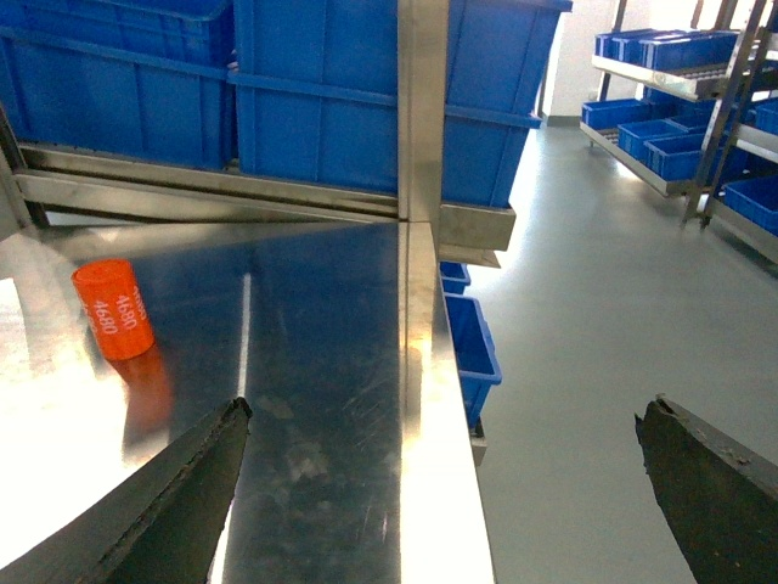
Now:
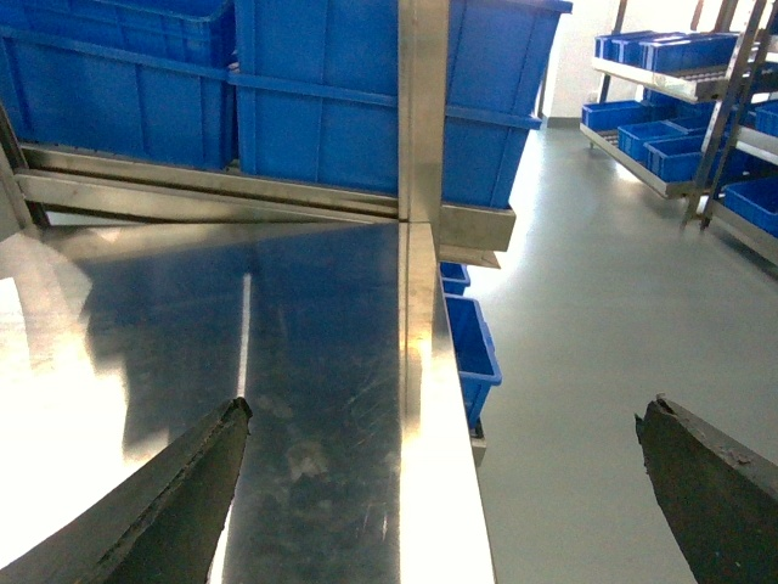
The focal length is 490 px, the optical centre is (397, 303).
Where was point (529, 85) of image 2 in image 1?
[529, 84]
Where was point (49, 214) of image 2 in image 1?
[48, 214]
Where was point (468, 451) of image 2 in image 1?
[468, 452]
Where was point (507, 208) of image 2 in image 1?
[507, 207]
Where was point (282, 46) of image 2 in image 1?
[281, 46]
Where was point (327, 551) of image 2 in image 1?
[327, 553]
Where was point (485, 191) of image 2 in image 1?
[485, 190]
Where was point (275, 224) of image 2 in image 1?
[274, 224]
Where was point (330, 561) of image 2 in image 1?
[329, 562]
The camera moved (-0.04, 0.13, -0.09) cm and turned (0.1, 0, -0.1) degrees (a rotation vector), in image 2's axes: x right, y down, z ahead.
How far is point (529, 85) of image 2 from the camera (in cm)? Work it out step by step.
Same point in image 1: (529, 84)
Lens distortion: small
With the camera's turn undone = (529, 84) rotated by (-0.1, 0, 0.1) degrees = (529, 85)
Disparity in x = 529 - 529 = 0 px, too small to triangulate
Estimated depth: about 72.5 cm
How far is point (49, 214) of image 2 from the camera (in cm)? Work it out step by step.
Same point in image 1: (48, 214)
Lens distortion: small
With the camera's turn undone = (48, 214) rotated by (-0.1, 0, 0.1) degrees = (48, 214)
Disparity in x = 48 - 49 = -1 px, too small to triangulate
Estimated depth: about 78.3 cm
